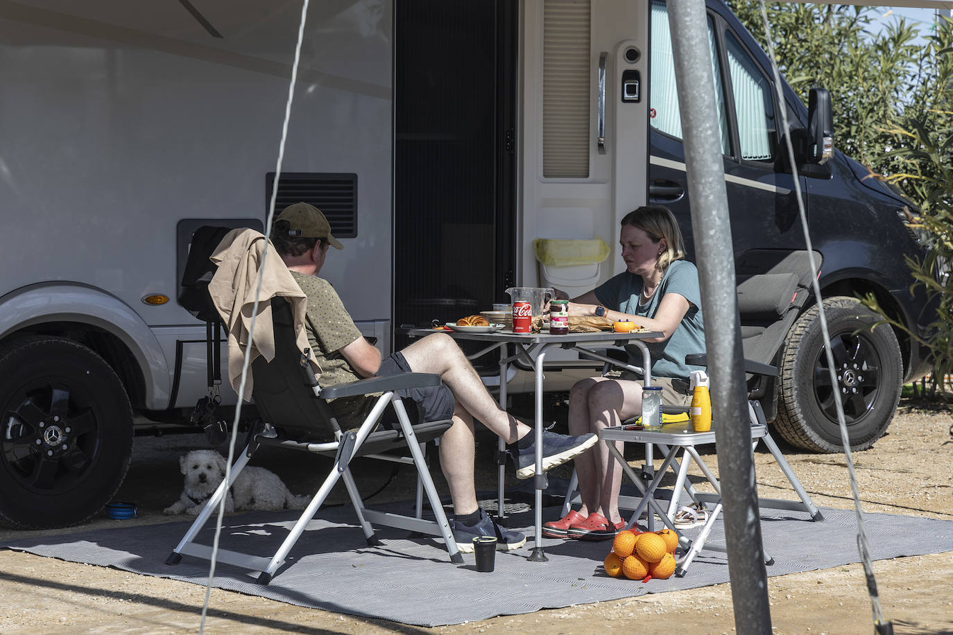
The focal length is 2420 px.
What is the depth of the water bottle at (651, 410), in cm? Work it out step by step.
Edge pixels: (652, 386), (651, 429)
True size ≈ 14.9 cm
Apparent size = √((652 − 651)² + (429 − 386)²) = 43 px
Distance from the camera = focal length × true size ÷ apparent size = 2420 × 14.9 ÷ 43 = 838.6 cm
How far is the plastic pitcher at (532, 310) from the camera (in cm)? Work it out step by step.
Edge pixels: (505, 291), (554, 291)
True size ≈ 18.2 cm
Apparent size = 554 − 505 = 49 px
Distance from the camera = focal length × true size ÷ apparent size = 2420 × 18.2 ÷ 49 = 898.9 cm
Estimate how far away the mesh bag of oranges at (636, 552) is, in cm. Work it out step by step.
Edge pixels: (603, 562), (676, 562)
True size ≈ 23.6 cm
Apparent size = 676 − 603 = 73 px
Distance from the camera = focal length × true size ÷ apparent size = 2420 × 23.6 ÷ 73 = 782.4 cm
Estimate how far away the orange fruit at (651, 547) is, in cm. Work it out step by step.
Edge pixels: (634, 548), (667, 548)
True size ≈ 10.3 cm
Apparent size = 667 − 634 = 33 px
Distance from the camera = focal length × true size ÷ apparent size = 2420 × 10.3 ÷ 33 = 755.3 cm
